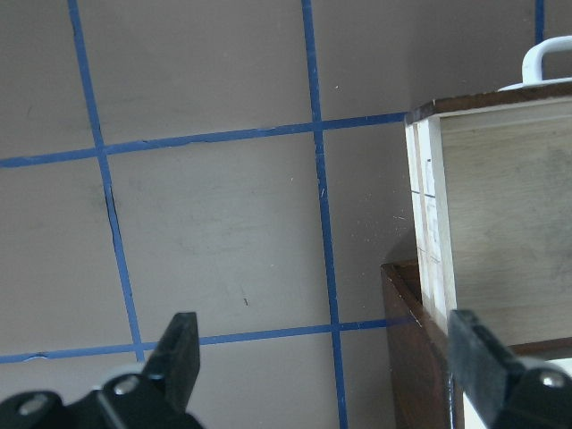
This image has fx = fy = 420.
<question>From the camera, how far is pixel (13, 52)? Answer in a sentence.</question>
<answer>As far as I can tell, pixel (13, 52) is 43.4 centimeters from the camera.</answer>
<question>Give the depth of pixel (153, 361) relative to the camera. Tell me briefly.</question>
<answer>The camera depth at pixel (153, 361) is 11.0 centimeters.</answer>
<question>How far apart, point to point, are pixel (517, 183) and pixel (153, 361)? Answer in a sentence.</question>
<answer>The vector from pixel (517, 183) to pixel (153, 361) has a length of 32.3 centimeters.</answer>
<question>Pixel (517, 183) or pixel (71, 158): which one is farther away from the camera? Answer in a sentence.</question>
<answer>Seen from the camera, of pixel (517, 183) and pixel (71, 158) the further one is pixel (71, 158).</answer>
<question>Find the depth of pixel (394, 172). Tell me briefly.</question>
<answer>The distance from the camera to pixel (394, 172) is 45.9 centimeters.</answer>
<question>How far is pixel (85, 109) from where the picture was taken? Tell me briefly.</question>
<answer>Pixel (85, 109) sits 44.5 centimeters from the camera.</answer>
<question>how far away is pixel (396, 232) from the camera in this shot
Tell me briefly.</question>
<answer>The distance from the camera to pixel (396, 232) is 47.2 centimeters.</answer>
